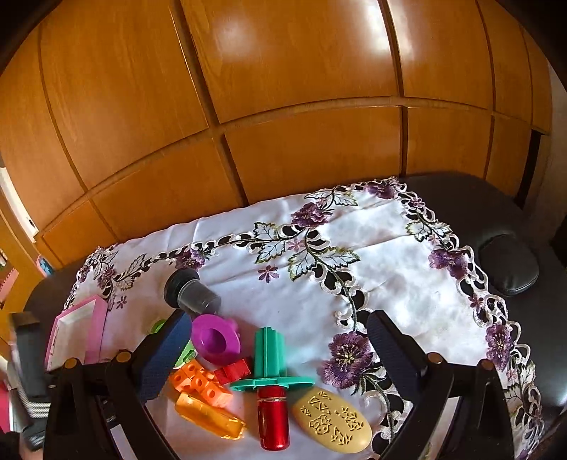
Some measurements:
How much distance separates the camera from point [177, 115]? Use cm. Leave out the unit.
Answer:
32.5
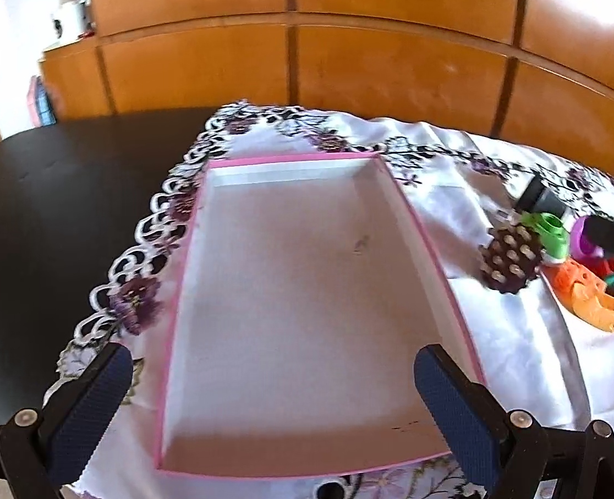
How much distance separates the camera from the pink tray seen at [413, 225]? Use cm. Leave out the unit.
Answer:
27.8
